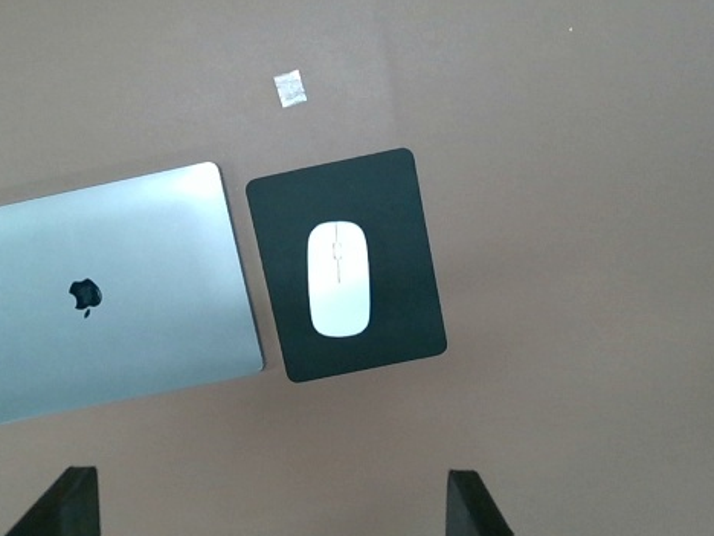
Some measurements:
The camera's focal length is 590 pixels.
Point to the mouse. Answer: x=340, y=281
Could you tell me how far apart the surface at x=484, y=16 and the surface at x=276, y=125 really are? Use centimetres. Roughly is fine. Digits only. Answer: 22
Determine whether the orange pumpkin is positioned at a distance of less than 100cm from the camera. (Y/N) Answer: not in view
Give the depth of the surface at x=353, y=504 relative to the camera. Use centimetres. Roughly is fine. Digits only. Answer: 62
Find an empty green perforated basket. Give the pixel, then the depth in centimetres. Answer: not in view
